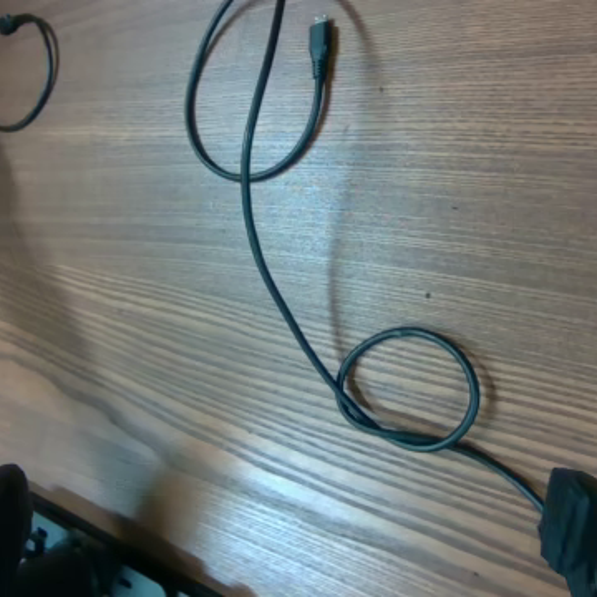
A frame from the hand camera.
- sideways and up-down gripper shift to the plug seen at (322, 27): right by 2 centimetres and up by 9 centimetres
- the plug seen at (322, 27) along-axis distance ahead of gripper: 34 centimetres
